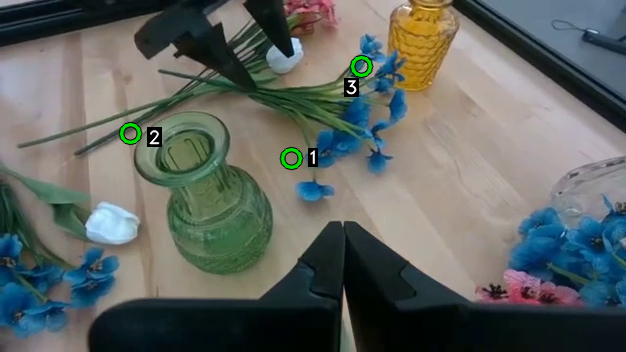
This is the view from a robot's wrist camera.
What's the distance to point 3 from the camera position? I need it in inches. 13.8 inches.
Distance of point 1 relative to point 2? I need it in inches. Best guess: 7.3 inches.
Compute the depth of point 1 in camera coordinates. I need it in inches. About 12.9 inches from the camera.
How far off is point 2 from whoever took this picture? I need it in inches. 13.8 inches.
